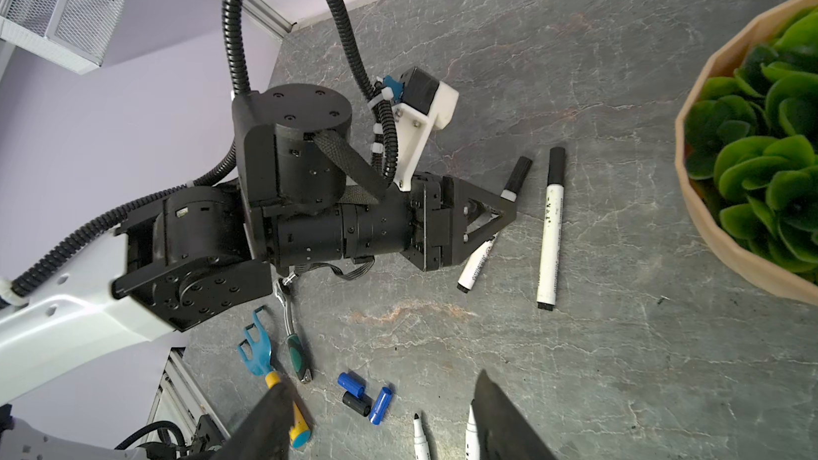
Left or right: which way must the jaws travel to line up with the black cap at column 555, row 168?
It's right for the black cap at column 555, row 168.
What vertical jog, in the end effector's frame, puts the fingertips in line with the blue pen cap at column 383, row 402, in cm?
For the arm to point straight at the blue pen cap at column 383, row 402, its up/down shift in the end effector's frame is 24.7 centimeters down.
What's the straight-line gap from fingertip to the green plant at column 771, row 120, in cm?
The gap is 19.3 centimeters.
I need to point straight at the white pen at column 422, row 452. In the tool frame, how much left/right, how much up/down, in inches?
The alignment correction needed for the white pen at column 422, row 452 in the gripper's own frame is 1.6 inches to the right and 9.7 inches down.
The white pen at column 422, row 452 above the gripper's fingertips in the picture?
No.
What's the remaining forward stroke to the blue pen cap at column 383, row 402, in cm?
Something like 17.2 centimeters.
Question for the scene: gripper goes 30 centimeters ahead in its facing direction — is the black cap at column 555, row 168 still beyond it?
no
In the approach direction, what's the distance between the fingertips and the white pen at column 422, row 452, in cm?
Roughly 12.4 centimeters.
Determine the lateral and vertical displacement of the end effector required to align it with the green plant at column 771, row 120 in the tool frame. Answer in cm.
To center the green plant at column 771, row 120 on the tool axis, the gripper moves 16.7 centimeters to the right and 5.5 centimeters up.
